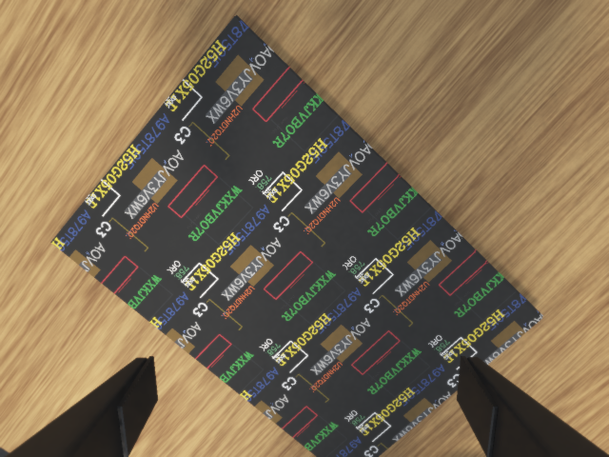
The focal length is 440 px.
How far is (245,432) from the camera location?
0.268 m

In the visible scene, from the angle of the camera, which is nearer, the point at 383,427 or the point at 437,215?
the point at 437,215

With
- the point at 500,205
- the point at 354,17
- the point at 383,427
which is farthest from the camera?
the point at 383,427

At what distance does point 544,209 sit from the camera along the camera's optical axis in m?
0.230

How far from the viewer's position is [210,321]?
237mm

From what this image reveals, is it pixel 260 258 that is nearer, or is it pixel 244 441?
pixel 260 258

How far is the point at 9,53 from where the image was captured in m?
0.216

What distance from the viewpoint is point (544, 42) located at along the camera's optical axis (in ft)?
0.688

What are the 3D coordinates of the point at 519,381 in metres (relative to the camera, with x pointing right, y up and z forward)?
(0.125, -0.089, 0.255)

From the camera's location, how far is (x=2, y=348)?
0.257 metres

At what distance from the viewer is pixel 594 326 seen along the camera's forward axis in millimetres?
245

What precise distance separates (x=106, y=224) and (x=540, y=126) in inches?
8.90

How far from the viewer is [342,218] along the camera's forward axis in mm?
222

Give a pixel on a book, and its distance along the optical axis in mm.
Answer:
(291,256), 227 mm

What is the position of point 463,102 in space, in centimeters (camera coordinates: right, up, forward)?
(7.9, 6.3, 21.7)

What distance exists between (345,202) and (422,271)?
2.15 inches

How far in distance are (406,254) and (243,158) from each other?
97mm

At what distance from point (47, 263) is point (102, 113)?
9.0 centimetres
